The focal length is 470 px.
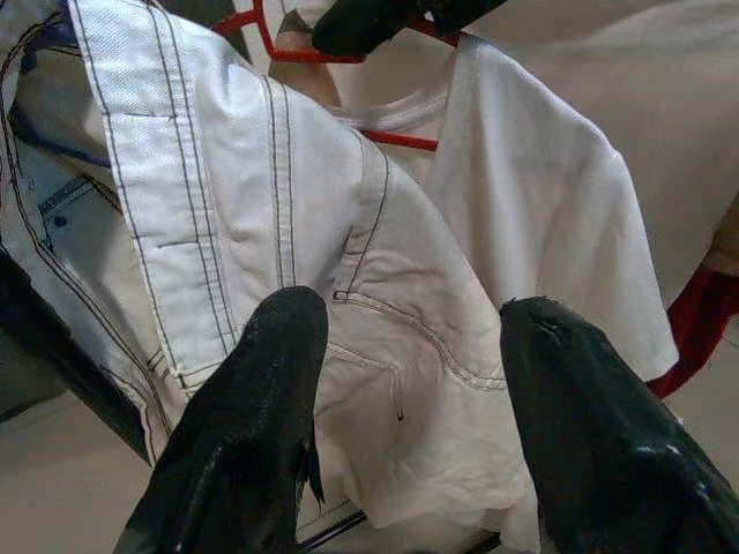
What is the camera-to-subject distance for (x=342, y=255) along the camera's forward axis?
0.232 meters

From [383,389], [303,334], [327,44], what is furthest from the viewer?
[383,389]

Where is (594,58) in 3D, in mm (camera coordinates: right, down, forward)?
(146, -148, 316)

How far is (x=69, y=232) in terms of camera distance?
0.326 meters

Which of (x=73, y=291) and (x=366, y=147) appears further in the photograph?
(x=73, y=291)

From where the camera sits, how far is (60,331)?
30.0 cm

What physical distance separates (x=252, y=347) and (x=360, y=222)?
14.6cm

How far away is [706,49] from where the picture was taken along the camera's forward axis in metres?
0.294

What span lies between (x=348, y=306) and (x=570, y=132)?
6.12 inches

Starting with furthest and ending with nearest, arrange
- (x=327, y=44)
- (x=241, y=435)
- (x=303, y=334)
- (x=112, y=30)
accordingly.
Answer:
(x=327, y=44) → (x=112, y=30) → (x=303, y=334) → (x=241, y=435)

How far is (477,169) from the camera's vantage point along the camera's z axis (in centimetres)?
28.8

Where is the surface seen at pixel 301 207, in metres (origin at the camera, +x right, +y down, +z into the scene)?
(-0.033, -0.032, 0.211)

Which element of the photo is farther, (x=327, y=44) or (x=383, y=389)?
(x=383, y=389)

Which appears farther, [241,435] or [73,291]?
[73,291]

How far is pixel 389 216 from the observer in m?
0.215

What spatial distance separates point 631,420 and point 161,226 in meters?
0.198

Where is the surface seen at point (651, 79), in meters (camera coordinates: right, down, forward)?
(0.183, -0.133, 0.315)

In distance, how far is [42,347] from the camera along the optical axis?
293 mm

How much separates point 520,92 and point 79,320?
30.8 centimetres

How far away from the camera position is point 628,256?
28.4 centimetres

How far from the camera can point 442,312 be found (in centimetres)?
25.6

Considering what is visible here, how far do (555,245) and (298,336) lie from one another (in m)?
0.256

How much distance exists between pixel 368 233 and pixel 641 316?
0.196 m
